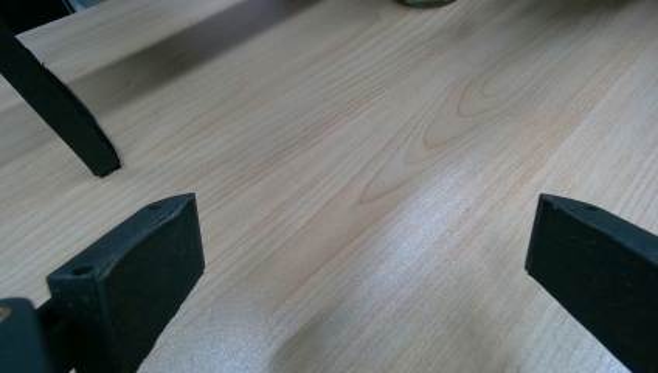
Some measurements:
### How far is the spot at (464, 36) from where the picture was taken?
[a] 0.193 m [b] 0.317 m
b

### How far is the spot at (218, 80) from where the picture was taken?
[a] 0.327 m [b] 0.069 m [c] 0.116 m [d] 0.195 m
a

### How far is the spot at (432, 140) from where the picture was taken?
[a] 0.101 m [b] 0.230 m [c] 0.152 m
b

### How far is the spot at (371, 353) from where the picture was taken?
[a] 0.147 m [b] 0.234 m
a

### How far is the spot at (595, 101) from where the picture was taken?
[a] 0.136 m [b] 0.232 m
b

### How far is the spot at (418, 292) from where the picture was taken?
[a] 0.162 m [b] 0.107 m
a

